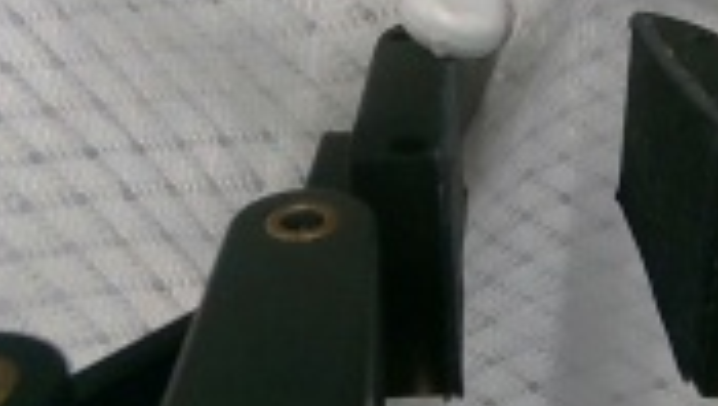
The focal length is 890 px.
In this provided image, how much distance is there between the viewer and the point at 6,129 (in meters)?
0.13

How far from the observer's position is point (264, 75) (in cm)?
12.8

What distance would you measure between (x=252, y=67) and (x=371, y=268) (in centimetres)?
6.3

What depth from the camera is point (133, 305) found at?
0.13 metres

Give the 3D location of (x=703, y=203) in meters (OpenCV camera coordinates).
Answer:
(0.031, 0.000, 0.076)

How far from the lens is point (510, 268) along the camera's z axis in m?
0.14

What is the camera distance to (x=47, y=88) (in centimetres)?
13.1

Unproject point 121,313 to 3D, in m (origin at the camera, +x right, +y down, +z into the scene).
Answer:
(-0.032, 0.015, 0.132)

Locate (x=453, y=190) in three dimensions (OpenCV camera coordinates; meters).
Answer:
(0.009, -0.001, 0.085)

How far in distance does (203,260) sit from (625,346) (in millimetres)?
67

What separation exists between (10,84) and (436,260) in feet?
0.25

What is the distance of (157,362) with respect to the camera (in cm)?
7.6

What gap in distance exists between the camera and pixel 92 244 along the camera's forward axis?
0.434 ft

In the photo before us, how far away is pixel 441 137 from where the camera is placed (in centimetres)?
8.5

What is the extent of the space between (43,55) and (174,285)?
3.7 cm

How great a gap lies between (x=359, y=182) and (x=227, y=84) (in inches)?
2.08

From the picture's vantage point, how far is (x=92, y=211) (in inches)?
5.20

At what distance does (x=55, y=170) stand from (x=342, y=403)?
84mm
